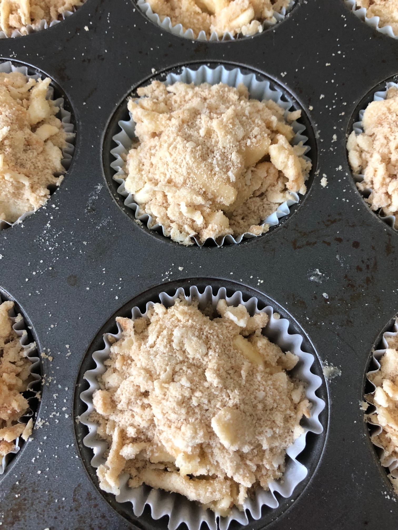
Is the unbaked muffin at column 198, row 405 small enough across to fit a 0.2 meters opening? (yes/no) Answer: Yes.
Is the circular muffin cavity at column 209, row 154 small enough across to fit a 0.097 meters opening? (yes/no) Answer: Yes.
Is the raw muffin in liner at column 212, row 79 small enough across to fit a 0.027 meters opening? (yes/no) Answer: No.
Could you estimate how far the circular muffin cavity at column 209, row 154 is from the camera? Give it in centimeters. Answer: About 15.9 centimeters.
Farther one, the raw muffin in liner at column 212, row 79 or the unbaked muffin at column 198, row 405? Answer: The raw muffin in liner.
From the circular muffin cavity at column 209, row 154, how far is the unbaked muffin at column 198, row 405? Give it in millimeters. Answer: About 75 millimeters.
